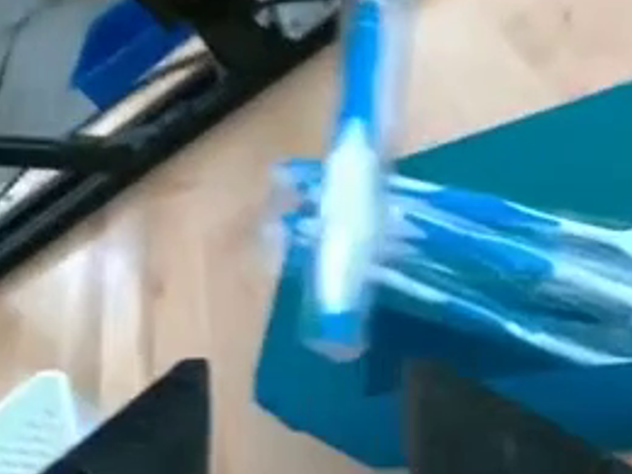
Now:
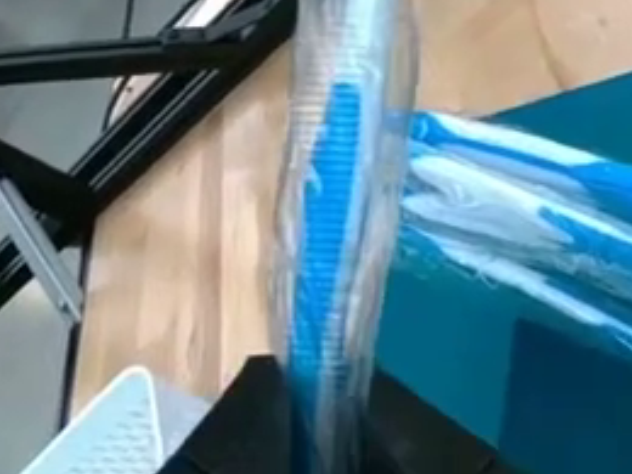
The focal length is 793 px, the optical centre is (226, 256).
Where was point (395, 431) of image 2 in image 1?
on the gripper
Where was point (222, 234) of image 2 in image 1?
[103, 307]
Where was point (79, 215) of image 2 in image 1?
out of view
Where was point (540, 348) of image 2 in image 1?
[394, 345]
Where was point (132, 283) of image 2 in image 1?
[3, 357]
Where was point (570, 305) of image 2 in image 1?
[422, 290]
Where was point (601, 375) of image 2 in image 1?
[440, 354]
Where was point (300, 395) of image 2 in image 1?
on the gripper
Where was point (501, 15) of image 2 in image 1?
hidden
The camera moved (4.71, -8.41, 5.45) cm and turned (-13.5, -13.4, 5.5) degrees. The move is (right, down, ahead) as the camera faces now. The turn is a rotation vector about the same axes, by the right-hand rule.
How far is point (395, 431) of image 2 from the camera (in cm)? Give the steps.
In image 1: it moves with the camera, so can't triangulate
Depth by eye: about 8.0 cm
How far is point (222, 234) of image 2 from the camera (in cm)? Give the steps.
In image 1: (103, 307)
Lens distortion: small
Without the rotation = (103, 307) rotated by (13.5, 13.4, -5.5) degrees = (286, 121)
Shift in y = 121 - 234 = -113 px
Pixels from centre = 121 - 256 = -135 px
Depth = (focal length * move down - pixels from centre * move ahead) / shift = (793 * (-8.41) - (-135) * 5.45) / (-113) = (-6669.13 - (-735.75)) / (-113) = -5933.38 / (-113) = 52.5 cm
